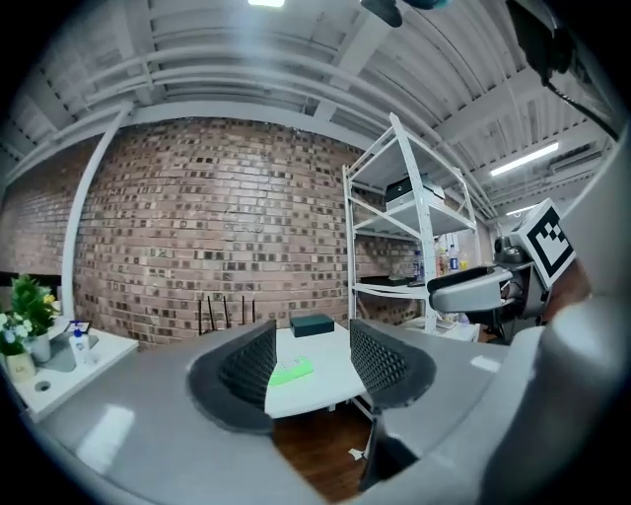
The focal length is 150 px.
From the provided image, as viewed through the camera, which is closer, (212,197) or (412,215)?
(412,215)

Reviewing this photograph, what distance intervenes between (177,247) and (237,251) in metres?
0.369

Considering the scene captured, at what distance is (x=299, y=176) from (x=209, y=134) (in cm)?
79.4

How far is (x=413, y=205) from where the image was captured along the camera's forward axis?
615 mm

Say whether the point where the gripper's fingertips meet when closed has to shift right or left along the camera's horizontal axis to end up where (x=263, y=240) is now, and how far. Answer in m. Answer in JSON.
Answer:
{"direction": "left", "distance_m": 0.329}

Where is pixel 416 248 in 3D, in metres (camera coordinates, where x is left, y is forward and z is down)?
(-1.112, 1.458, -0.019)

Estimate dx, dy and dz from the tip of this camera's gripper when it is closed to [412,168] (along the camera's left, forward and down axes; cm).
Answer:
(-45.0, 47.0, -44.0)

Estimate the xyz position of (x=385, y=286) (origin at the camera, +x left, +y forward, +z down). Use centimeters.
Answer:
(-39.6, 77.9, 20.7)

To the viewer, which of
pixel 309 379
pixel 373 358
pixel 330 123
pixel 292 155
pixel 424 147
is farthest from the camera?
pixel 330 123

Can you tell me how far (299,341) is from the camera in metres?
0.689

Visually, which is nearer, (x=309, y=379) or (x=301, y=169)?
(x=309, y=379)

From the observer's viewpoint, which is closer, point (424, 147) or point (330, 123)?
point (424, 147)

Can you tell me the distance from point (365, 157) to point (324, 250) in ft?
2.371

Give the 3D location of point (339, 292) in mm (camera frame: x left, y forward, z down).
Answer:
(-173, 1034, 305)

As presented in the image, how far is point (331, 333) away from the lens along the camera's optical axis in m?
0.784

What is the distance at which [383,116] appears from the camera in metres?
1.113

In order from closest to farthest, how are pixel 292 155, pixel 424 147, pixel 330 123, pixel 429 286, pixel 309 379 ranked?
pixel 429 286
pixel 309 379
pixel 424 147
pixel 292 155
pixel 330 123

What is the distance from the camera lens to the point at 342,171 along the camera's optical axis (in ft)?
3.808

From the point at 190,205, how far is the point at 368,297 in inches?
55.48

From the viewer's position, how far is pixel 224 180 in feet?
2.772

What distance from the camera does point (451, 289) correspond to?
0.415 ft

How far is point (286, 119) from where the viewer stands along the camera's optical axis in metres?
1.081

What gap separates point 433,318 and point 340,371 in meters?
0.424

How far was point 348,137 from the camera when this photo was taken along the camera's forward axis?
1327 millimetres

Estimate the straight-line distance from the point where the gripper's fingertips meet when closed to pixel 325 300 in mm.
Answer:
926

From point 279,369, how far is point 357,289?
675 mm

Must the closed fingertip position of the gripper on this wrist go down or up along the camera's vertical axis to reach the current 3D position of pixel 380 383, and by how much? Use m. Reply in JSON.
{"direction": "down", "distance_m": 0.017}
